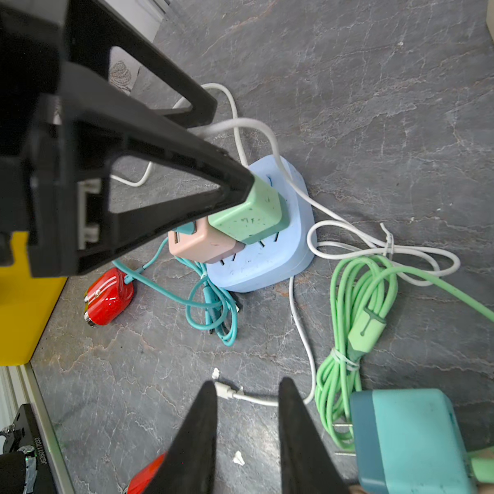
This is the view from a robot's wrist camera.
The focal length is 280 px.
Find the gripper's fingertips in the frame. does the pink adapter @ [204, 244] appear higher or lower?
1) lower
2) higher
2
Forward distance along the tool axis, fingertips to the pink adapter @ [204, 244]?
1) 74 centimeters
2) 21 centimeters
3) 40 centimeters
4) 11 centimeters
4
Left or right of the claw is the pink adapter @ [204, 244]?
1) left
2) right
1
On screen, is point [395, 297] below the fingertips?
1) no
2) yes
1
